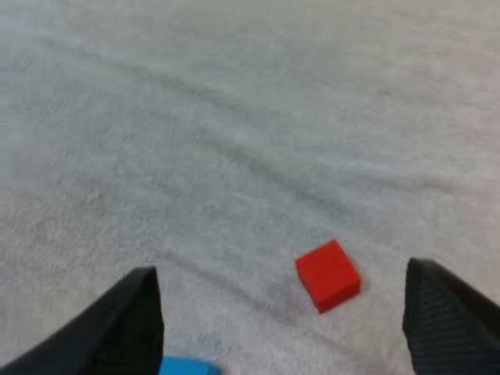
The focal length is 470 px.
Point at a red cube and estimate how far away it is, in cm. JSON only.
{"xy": [330, 279], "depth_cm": 36.4}
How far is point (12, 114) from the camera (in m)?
0.548
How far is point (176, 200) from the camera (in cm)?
46.0
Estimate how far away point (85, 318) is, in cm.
8.8
